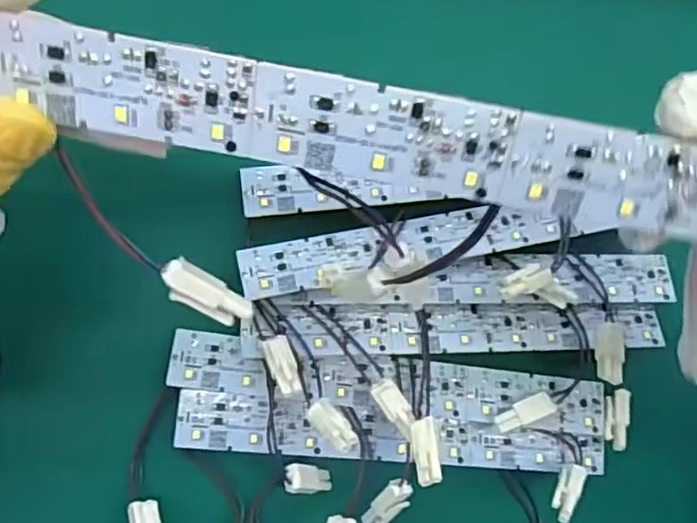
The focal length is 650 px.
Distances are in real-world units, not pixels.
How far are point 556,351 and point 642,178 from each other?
0.14 meters

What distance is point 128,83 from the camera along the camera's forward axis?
0.521ft

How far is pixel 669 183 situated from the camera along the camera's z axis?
0.16 metres

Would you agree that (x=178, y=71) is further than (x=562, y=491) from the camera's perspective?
No

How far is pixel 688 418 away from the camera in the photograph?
31.0cm

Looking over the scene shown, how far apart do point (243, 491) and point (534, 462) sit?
131mm

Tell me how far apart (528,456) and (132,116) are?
22.6 centimetres

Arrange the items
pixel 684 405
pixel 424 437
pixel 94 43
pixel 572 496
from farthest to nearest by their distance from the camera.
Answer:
pixel 684 405 → pixel 572 496 → pixel 424 437 → pixel 94 43

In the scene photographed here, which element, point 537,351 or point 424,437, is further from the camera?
point 537,351

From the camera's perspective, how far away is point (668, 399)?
0.31 metres

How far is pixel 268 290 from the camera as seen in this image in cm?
26.5

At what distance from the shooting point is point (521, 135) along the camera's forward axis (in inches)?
6.24

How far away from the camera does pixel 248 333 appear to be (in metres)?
0.28

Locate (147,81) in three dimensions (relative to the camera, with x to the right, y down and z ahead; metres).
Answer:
(-0.048, -0.043, 0.158)

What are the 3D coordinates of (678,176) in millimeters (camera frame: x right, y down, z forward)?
(82, -21, 160)

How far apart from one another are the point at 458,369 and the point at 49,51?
0.20 metres

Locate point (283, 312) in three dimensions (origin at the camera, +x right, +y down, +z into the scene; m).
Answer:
(-0.028, 0.022, 0.282)

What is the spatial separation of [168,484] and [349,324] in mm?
103

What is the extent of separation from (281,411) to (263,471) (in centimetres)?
3.0

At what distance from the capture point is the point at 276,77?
15.6cm

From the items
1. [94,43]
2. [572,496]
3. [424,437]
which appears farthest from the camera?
[572,496]

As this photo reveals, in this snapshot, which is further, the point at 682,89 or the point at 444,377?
the point at 444,377

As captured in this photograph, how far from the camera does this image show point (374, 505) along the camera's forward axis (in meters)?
0.28
